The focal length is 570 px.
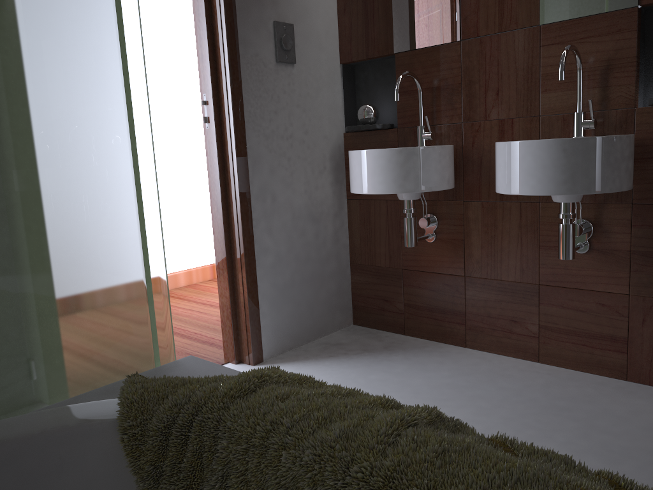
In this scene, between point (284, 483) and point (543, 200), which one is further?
point (543, 200)

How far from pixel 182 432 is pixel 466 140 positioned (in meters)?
1.81

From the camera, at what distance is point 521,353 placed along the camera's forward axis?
7.45 ft

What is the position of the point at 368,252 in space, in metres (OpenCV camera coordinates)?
(0.20, 0.04, 2.72)

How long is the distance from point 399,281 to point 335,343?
0.41 meters

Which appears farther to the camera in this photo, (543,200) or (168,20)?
(168,20)

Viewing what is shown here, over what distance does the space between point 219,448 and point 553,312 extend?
5.61ft

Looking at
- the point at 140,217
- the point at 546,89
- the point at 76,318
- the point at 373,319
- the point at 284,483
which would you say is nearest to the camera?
the point at 284,483

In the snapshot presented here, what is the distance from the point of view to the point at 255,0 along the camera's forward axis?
2.25 meters

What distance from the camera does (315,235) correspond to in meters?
2.61

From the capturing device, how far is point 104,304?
3.55 feet

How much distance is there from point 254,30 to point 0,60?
1471 mm

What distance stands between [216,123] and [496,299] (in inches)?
52.5

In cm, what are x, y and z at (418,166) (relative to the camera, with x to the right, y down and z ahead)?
(33, -29, 207)

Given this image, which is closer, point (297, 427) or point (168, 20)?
point (297, 427)

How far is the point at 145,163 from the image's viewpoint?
1126 millimetres

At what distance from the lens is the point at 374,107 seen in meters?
2.54

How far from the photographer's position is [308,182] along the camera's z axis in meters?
2.55

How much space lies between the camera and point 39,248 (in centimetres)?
99

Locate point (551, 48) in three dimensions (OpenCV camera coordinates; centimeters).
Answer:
(80, -70, 201)

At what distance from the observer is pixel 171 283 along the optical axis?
3.85 metres

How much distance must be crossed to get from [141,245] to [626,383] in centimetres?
175

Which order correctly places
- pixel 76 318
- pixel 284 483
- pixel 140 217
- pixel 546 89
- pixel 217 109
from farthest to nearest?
pixel 217 109
pixel 546 89
pixel 140 217
pixel 76 318
pixel 284 483
